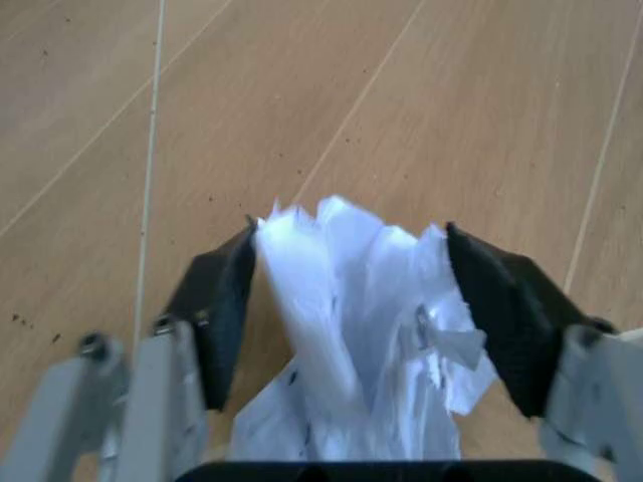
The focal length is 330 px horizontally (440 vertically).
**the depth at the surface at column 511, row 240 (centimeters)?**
The camera is 18.5 centimeters from the surface at column 511, row 240.

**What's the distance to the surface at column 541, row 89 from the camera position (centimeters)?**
I'd say 22.6 centimeters.

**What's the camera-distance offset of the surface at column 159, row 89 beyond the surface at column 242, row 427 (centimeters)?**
The surface at column 159, row 89 is farther by 9.7 centimeters.

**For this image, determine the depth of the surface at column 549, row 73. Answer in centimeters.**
Approximately 23.2 centimeters.

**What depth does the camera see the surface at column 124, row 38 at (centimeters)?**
27.9 centimeters, roughly.

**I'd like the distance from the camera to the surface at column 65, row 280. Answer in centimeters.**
Roughly 19.4 centimeters from the viewpoint.

